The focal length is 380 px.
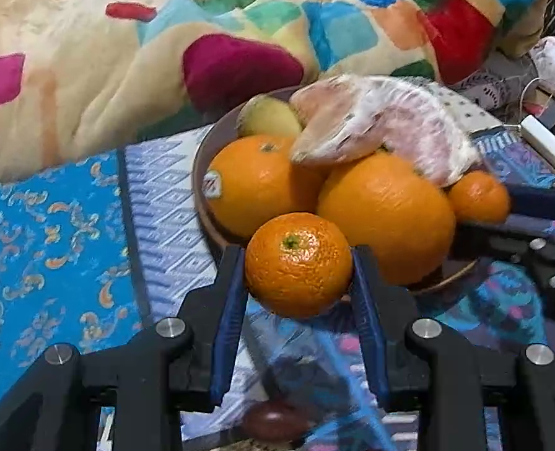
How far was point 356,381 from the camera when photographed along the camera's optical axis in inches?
6.57

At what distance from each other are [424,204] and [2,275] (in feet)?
0.785

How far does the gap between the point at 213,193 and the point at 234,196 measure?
1.2cm

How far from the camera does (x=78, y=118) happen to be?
0.384 meters

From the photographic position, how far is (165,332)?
0.081 metres

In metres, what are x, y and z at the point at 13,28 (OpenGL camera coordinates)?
(-0.410, 0.272, -0.416)

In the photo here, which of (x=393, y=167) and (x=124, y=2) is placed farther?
(x=124, y=2)

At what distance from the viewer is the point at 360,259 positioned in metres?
0.111

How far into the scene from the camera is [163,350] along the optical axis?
3.00 inches

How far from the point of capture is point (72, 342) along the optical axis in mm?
172

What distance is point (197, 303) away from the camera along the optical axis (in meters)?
0.094

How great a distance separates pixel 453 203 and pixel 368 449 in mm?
130

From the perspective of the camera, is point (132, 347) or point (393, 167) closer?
point (132, 347)

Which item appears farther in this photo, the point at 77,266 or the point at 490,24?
the point at 490,24

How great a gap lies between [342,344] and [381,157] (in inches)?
3.60

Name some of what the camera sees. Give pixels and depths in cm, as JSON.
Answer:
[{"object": "yellowish fruit", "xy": [268, 117], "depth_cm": 23.3}, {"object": "colourful blanket", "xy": [176, 32], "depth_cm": 39.4}, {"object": "patterned cloth", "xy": [7, 257], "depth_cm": 19.8}, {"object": "small mandarin", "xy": [297, 264], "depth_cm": 11.0}]

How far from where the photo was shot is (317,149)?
6.25 inches

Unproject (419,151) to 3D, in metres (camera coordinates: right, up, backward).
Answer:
(0.078, 0.039, -0.196)
